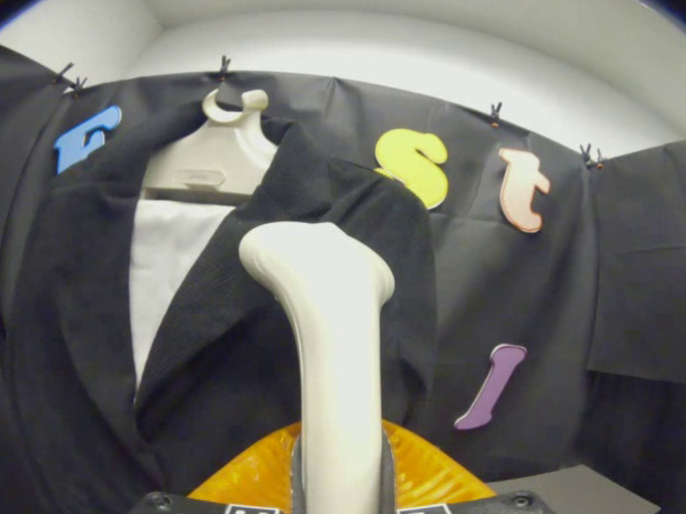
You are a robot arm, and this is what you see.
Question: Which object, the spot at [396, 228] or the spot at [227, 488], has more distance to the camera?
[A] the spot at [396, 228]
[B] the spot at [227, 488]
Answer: [A]

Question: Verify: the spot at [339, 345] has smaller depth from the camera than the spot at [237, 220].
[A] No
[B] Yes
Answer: [B]

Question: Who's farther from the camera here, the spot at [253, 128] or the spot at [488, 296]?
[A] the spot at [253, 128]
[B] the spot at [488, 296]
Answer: [B]

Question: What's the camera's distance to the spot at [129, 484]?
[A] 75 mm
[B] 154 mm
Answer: [B]

